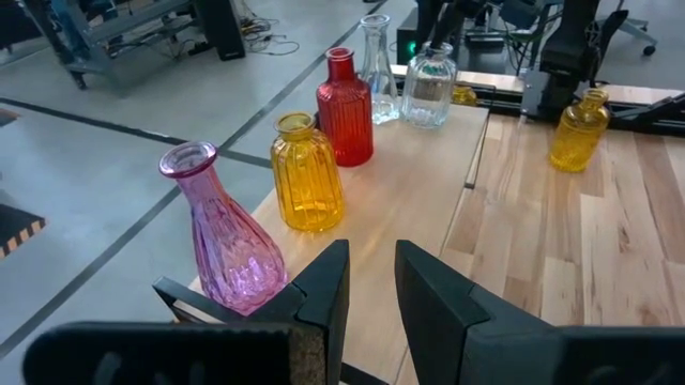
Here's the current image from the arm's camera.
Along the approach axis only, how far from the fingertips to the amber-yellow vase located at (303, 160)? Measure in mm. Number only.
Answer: 191
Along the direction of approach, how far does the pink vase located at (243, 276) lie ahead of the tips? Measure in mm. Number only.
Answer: 121
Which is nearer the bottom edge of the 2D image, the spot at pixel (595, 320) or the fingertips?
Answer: the spot at pixel (595, 320)
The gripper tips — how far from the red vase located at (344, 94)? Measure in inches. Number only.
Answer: 10.9
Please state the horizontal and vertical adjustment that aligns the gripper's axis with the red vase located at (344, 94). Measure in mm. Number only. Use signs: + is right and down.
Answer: (-12, -32)
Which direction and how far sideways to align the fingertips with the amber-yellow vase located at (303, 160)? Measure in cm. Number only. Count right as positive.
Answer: -4.6
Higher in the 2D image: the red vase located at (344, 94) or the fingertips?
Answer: the red vase located at (344, 94)
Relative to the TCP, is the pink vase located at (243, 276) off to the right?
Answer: no
